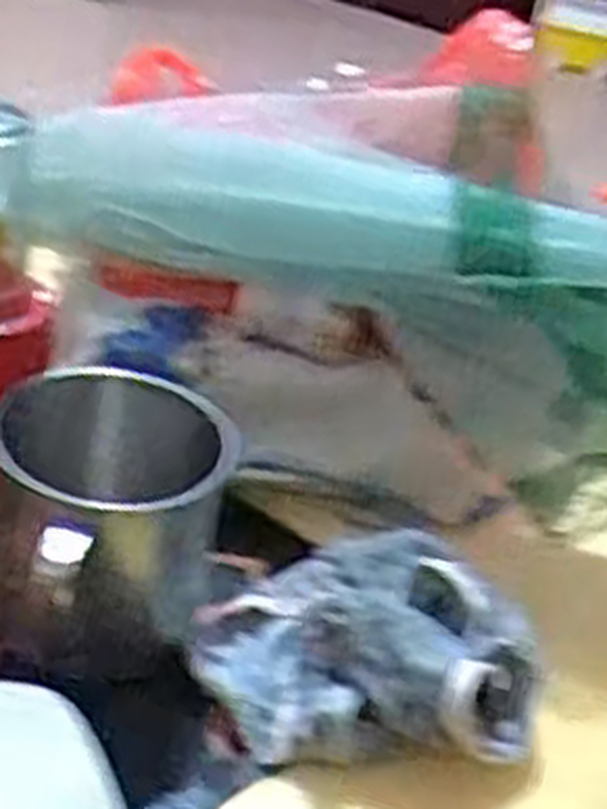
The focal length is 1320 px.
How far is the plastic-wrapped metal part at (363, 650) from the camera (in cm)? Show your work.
Opposite edges: (188, 648), (536, 648)
Actual size ≈ 17.8 cm
Size in pixels = 536 − 188 = 348 px
Distance from the camera = focal length × actual size / size in pixels = 1320 × 17.8 / 348 = 67.5 cm
